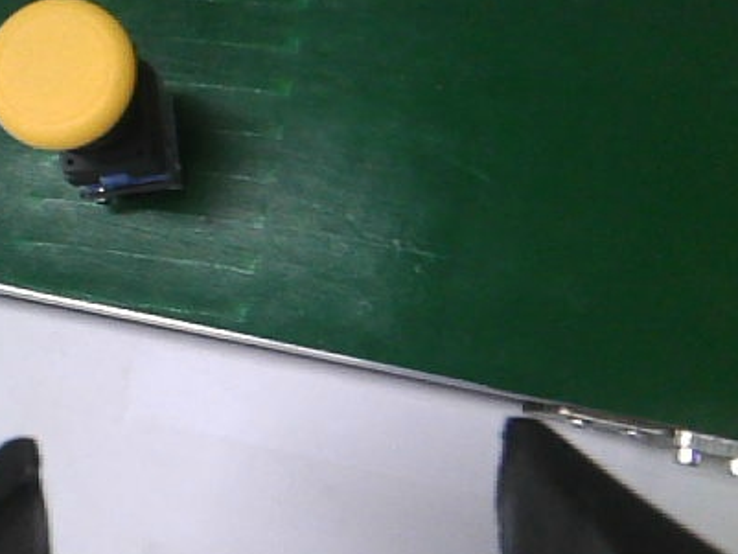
To face the yellow button at (61, 61) head-on, the arm should shift in its camera frame up.
Along the camera's viewing axis, the yellow button at (61, 61) is 22.1 centimetres out.
